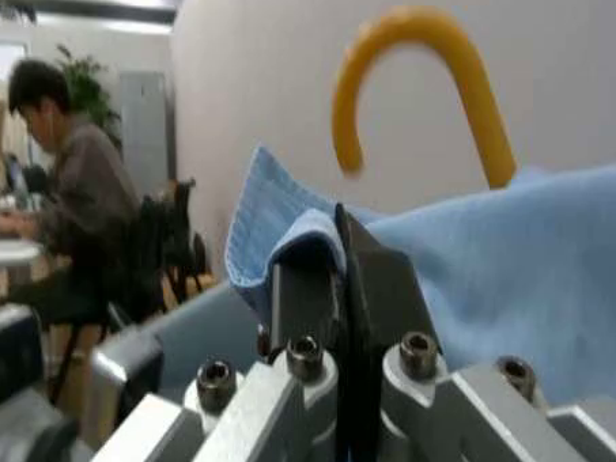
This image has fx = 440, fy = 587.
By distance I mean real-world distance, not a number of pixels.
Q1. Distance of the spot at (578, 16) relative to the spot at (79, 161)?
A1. They're about 158.4 cm apart.

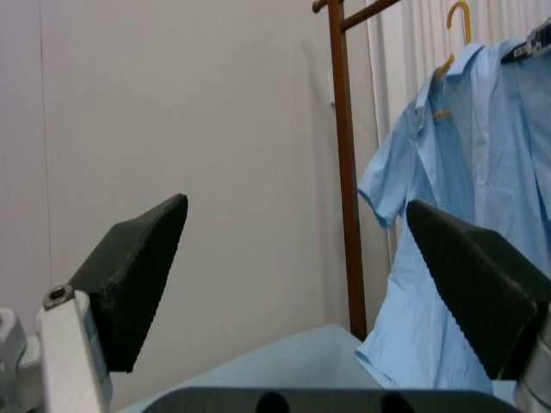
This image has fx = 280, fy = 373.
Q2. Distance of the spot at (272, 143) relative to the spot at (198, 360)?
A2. They're about 46.6 cm apart.

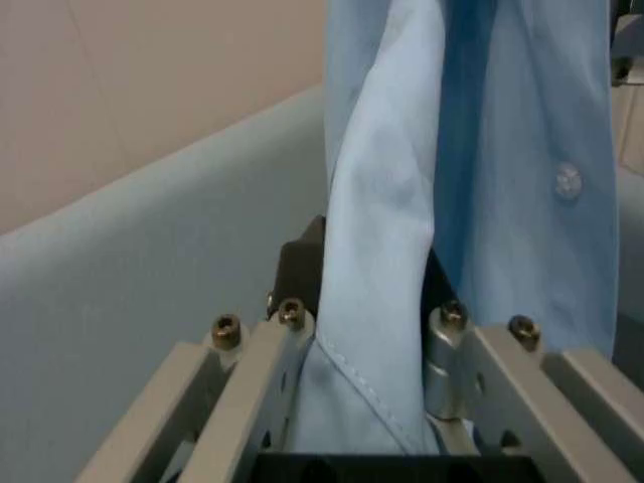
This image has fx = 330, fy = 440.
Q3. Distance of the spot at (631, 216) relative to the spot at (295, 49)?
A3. They're about 62.2 cm apart.

